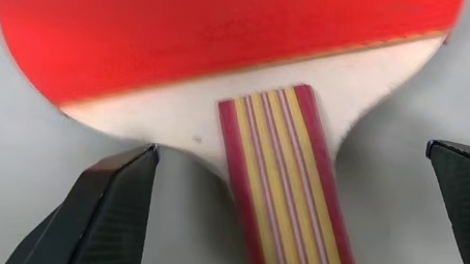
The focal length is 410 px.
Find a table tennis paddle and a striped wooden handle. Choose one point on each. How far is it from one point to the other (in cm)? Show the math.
Table tennis paddle: at (244, 23), depth ≈ 11.7 cm
Striped wooden handle: at (280, 164), depth ≈ 9.9 cm
Difference across the image ≈ 3.9 cm
Depth difference = 11.7 - 9.9 = 1.8 cm
Total distance = sqrt(difference across the image^2 + depth difference^2) = sqrt(3.9^2 + 1.8^2) = 4.3 cm
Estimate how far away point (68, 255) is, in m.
0.060
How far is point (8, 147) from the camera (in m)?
0.124
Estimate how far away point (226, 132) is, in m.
0.105
